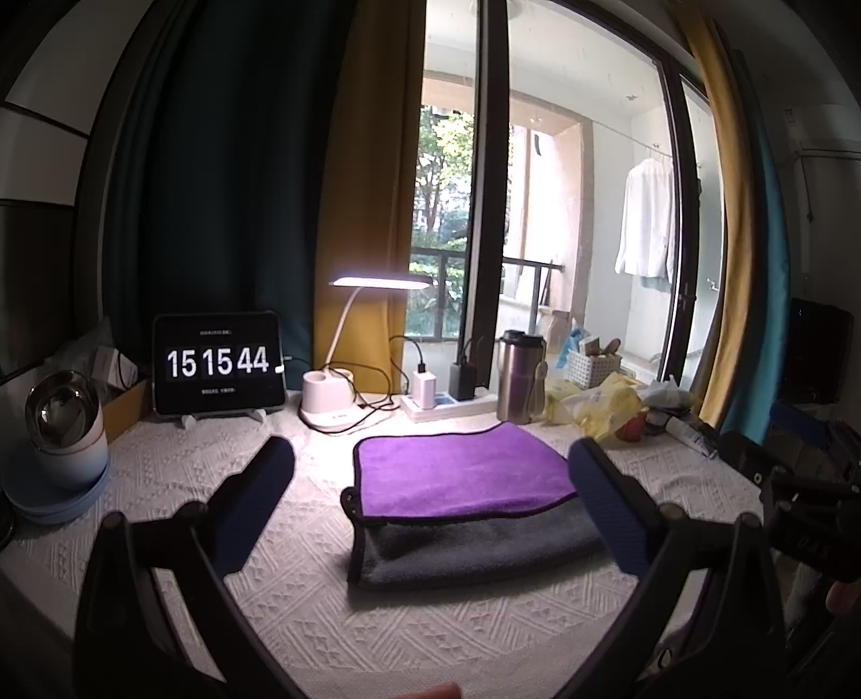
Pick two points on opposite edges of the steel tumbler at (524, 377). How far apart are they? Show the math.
True size ~ 8.1 cm
Opposite edges: (498, 376), (544, 378)
Size in pixels = sqrt((544 - 498)**2 + (378 - 376)**2) = 46 px
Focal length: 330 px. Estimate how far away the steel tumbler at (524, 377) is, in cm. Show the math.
Depth = focal length * true size / size in pixels = 330 * 8.1 / 46 = 58.1 cm
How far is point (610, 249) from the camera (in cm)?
223.2
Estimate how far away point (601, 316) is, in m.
2.383
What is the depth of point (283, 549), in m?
0.252
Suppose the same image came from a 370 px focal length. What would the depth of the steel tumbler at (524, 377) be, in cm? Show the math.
Depth = focal length * true size / size in pixels = 370 * 8.1 / 46 = 65.2 cm
